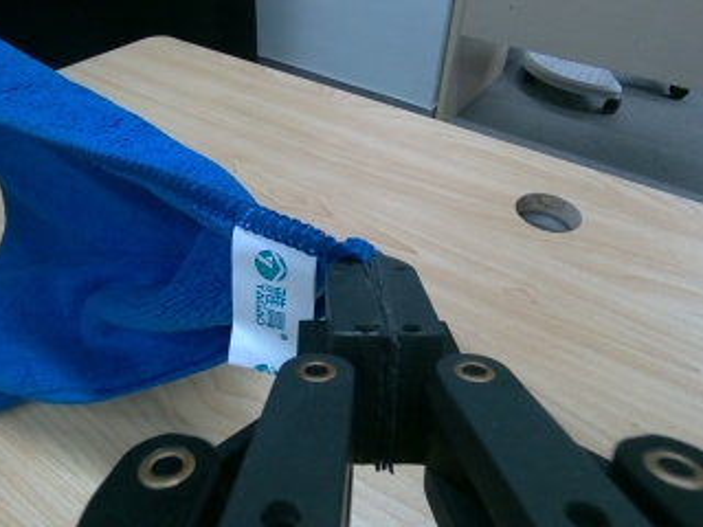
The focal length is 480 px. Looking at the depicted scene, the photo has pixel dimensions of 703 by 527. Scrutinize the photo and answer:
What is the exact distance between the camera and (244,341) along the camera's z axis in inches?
5.60

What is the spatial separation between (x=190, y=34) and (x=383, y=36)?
2.056 feet

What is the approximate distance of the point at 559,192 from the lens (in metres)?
0.401

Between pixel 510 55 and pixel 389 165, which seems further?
pixel 510 55

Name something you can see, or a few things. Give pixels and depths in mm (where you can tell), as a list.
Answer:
- white label (266, 299): 132 mm
- towel (80, 273)

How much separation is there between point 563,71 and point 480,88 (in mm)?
289

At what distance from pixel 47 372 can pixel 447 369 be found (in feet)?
0.729

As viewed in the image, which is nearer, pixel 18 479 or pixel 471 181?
pixel 18 479

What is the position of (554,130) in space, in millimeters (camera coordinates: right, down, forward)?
(684, -449, 1649)

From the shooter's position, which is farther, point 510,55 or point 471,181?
point 510,55

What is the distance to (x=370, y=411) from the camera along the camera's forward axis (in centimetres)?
8.2

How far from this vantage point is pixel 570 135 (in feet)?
5.341

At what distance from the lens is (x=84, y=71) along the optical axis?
1.767 ft

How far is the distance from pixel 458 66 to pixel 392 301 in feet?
5.311

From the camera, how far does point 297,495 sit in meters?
0.049

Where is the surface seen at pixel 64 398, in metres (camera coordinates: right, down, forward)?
(-0.136, 0.064, 0.216)

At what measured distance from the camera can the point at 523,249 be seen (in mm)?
349

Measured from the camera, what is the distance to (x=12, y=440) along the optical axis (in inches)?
8.90
